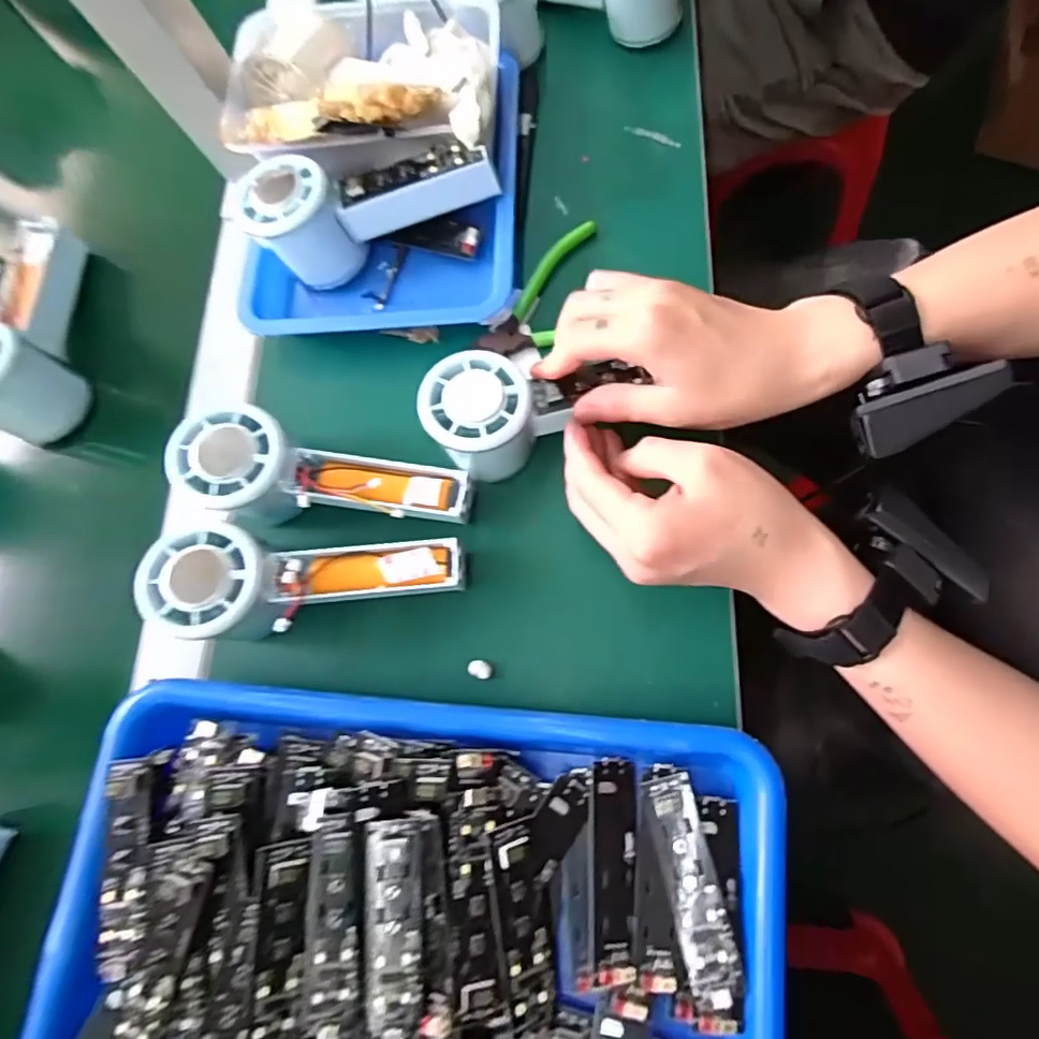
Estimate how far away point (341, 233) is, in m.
0.36
